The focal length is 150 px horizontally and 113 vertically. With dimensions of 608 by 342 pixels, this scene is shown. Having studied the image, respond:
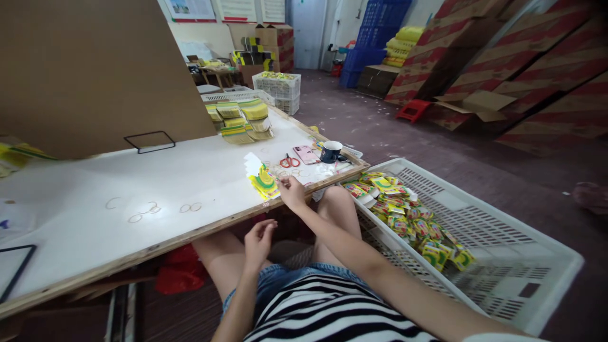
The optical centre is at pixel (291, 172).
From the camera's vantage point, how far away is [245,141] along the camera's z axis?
0.69 meters

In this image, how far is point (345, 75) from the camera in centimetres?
315.0

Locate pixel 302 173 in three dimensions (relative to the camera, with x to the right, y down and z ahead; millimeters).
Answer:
(43, 3, 590)

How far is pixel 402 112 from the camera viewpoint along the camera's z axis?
7.601 ft

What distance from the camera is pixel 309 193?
0.52 metres

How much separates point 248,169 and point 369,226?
20.50 inches

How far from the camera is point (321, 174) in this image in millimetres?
574

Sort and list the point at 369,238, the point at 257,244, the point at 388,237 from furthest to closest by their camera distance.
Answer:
the point at 369,238 → the point at 388,237 → the point at 257,244

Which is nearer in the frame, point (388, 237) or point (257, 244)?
point (257, 244)

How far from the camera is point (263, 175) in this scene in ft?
1.46

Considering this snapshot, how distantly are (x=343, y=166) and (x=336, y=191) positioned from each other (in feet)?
0.62

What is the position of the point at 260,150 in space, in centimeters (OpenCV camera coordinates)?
(-14.6, -14.2, 70.7)

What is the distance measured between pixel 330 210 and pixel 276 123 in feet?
2.34

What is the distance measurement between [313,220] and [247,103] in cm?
64.9

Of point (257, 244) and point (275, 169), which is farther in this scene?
point (275, 169)

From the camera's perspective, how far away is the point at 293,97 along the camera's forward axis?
6.619 feet

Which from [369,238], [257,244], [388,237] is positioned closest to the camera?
[257,244]

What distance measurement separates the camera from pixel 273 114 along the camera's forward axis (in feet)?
3.17

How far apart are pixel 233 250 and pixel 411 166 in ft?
2.86

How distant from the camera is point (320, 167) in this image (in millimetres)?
598

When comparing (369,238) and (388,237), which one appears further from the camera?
(369,238)

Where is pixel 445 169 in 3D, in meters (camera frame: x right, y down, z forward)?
(1.628, -0.054, 1.605)

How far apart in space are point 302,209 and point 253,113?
51.5cm
